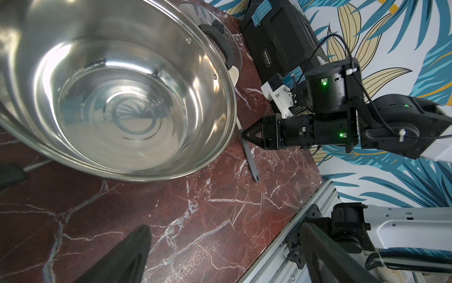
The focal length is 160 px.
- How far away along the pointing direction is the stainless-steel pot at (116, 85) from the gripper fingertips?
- 21.6 cm in the pointing direction.
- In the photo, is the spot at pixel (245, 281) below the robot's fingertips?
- Yes.
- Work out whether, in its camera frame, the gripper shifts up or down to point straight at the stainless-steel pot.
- Should be up.
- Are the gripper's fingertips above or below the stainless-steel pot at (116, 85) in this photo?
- In the photo, the gripper's fingertips are below the stainless-steel pot at (116, 85).
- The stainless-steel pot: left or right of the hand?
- Left, as far as I can tell.
